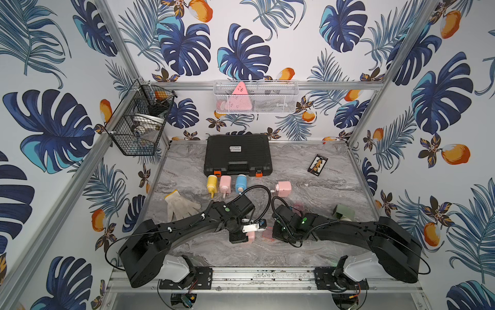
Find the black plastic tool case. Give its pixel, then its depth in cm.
(229, 153), 108.8 cm
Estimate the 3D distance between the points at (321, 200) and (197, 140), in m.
0.85
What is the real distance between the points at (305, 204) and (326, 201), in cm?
11.2
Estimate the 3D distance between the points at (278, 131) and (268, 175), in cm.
32.5
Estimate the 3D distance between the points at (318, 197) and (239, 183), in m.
0.41
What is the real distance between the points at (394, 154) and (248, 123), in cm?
76.6
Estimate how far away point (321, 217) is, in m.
0.61
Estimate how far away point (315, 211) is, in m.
0.94
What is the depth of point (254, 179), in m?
1.06
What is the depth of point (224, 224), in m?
0.59
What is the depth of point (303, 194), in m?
1.01
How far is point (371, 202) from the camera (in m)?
1.01
